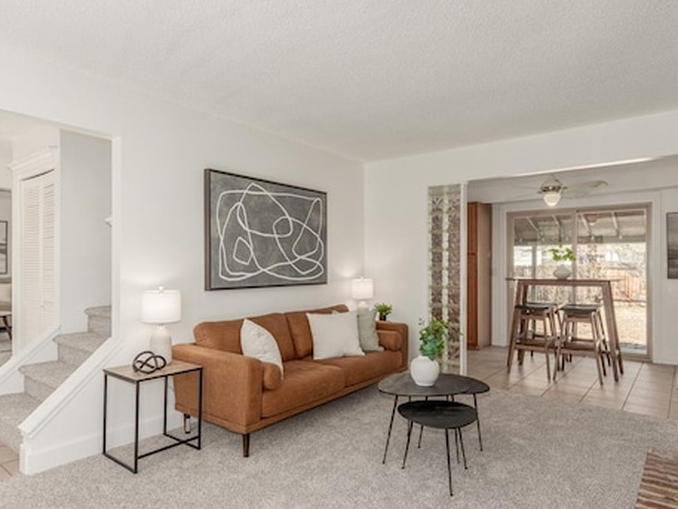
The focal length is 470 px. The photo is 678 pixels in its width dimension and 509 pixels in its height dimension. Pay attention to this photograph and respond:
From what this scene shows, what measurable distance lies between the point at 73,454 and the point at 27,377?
1.02 m

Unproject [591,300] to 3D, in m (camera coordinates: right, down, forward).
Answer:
(3.65, 0.67, 6.83)

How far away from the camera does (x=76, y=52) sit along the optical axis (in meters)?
2.84

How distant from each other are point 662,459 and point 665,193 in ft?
16.7

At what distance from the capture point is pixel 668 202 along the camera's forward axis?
6042mm

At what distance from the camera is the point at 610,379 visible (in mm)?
5318

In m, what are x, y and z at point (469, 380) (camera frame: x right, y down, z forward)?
(0.93, 0.90, 3.35)

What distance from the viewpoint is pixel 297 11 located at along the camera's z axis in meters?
2.38

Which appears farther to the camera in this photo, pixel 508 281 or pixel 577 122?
pixel 508 281

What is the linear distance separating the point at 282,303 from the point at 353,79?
2331 mm

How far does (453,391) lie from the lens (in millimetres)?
3045

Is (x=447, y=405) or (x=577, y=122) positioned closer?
(x=447, y=405)

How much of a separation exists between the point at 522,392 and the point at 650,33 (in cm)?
333

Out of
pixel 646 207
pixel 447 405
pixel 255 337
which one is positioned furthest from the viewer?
pixel 646 207

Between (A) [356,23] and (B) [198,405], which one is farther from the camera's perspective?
(B) [198,405]

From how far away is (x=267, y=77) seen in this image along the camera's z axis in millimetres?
3237

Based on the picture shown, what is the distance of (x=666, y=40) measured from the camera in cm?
272

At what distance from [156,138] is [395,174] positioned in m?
2.90

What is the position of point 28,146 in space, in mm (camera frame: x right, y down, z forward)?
(-3047, -1062, 4605)

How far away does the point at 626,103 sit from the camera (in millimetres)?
3716

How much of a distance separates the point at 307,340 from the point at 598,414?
2590 millimetres

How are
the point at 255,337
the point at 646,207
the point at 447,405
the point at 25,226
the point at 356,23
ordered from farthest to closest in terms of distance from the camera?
the point at 646,207, the point at 25,226, the point at 255,337, the point at 447,405, the point at 356,23

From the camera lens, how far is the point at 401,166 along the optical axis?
5.58 metres
